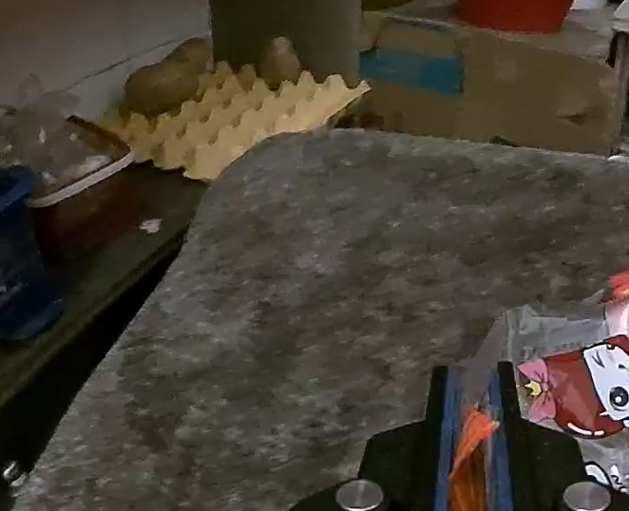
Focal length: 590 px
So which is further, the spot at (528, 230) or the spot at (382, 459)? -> spot at (528, 230)
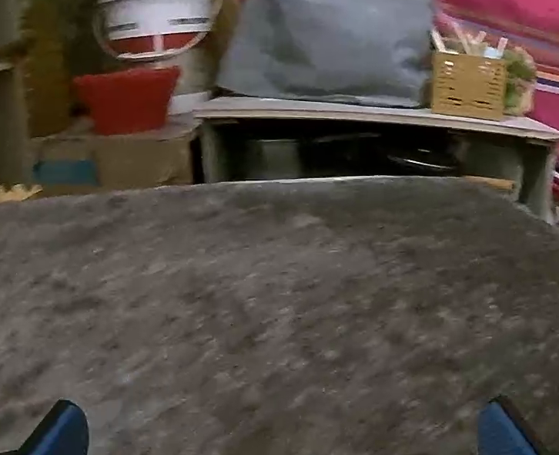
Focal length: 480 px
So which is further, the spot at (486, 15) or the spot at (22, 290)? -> spot at (486, 15)
